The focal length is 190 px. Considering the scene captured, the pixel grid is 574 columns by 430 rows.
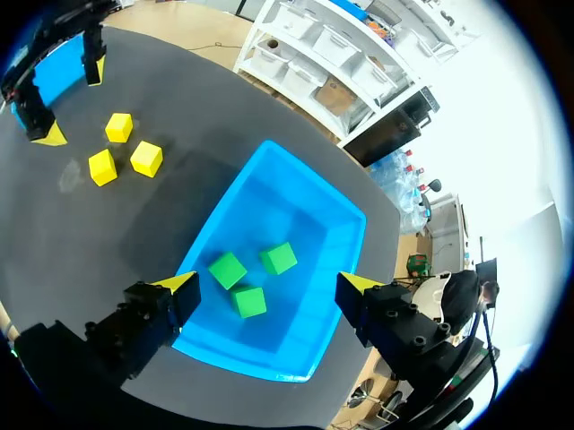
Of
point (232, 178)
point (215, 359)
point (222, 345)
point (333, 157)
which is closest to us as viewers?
point (215, 359)

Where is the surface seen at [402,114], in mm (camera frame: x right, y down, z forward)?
(904, -681, 1006)

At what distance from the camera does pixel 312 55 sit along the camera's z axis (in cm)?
89.7

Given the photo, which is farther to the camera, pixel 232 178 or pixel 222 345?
pixel 232 178

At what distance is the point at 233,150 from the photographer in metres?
0.26

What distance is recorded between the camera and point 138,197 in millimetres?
188

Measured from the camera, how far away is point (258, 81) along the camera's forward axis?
1.30 meters

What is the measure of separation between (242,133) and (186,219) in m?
0.16

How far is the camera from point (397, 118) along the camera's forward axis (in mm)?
1056

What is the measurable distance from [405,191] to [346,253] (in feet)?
4.20

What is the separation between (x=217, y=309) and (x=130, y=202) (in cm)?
16.6

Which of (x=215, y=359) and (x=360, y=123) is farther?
(x=360, y=123)

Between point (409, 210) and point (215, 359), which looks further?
point (409, 210)

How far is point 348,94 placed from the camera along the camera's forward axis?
1164 mm

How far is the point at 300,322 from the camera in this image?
20.6 centimetres

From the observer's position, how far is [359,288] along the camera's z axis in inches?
3.11

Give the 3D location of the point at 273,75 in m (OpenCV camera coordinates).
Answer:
(-0.013, -1.026, 1.192)

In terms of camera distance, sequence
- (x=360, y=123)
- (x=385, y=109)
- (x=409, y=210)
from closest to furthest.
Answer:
(x=385, y=109)
(x=409, y=210)
(x=360, y=123)

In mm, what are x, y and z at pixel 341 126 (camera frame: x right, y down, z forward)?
(535, -676, 1382)

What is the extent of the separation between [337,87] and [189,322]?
154.7cm

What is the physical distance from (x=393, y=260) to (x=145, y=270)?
1.508 feet

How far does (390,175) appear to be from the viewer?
4.215ft

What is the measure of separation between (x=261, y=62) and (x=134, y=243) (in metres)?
1.49
